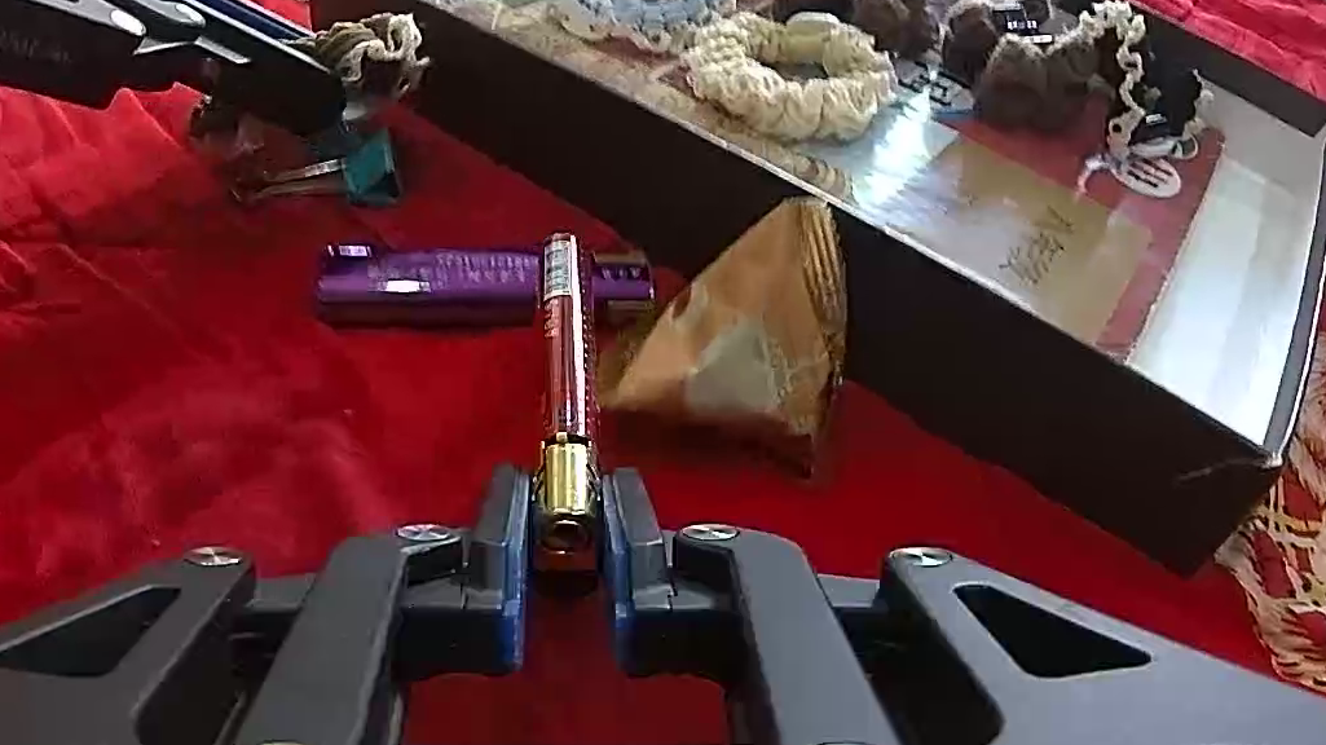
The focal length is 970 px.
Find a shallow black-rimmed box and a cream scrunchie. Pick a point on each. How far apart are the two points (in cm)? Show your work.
Shallow black-rimmed box: pixel (1167, 435), depth ≈ 16.4 cm
Cream scrunchie: pixel (736, 61), depth ≈ 29.0 cm
Difference across the image ≈ 11.7 cm
Depth difference = 29.0 - 16.4 = 12.6 cm
Straight-line distance = √(difference across the image² + depth difference²) = √(11.7² + 12.6²) = 17.2 cm
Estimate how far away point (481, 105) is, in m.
0.277
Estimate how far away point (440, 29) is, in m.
0.275
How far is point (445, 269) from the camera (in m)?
0.234
